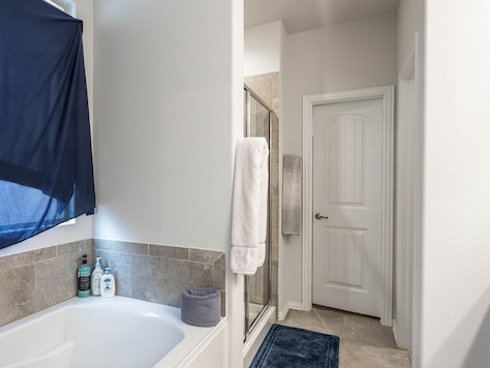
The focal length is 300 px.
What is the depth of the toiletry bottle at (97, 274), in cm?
194.1
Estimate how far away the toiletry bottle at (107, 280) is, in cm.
192.2
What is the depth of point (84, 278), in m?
1.914
